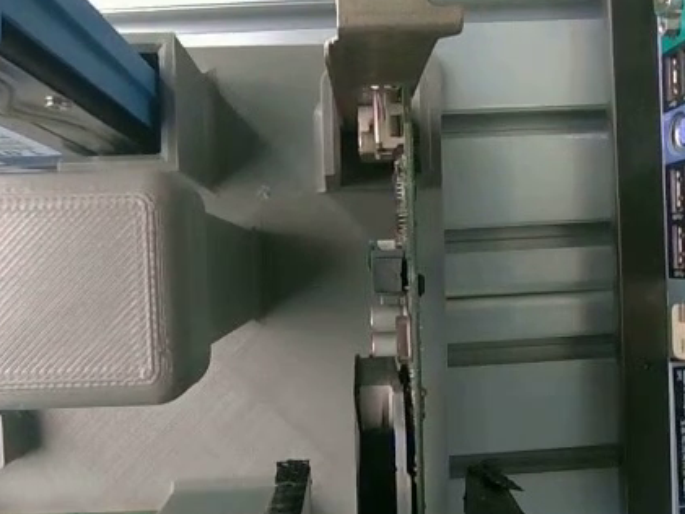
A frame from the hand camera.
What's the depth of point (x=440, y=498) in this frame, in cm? 21.9 cm
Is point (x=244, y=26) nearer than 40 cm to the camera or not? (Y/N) Y
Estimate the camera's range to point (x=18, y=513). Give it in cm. 21.6 cm
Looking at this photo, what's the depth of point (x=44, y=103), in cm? 13.2 cm
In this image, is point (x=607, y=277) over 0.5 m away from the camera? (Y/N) N
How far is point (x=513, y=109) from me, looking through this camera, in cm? 22.2 cm
